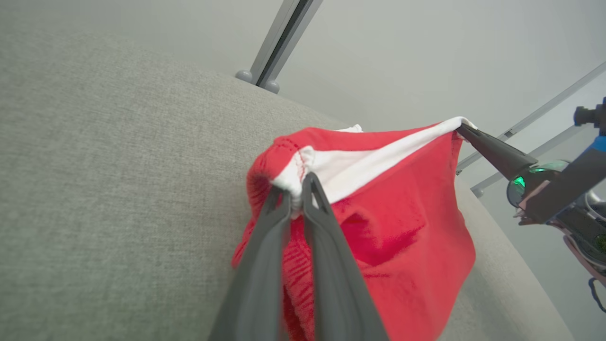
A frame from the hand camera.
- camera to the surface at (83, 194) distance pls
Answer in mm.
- It's roughly 107 mm from the lens.
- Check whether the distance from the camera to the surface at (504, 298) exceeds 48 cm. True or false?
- false
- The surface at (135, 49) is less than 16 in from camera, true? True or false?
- true
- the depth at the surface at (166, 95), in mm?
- The depth is 182 mm.
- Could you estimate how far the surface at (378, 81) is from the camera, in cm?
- Its depth is about 66.6 cm.
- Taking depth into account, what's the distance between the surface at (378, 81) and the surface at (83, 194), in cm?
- Somewhere around 69.4 cm.
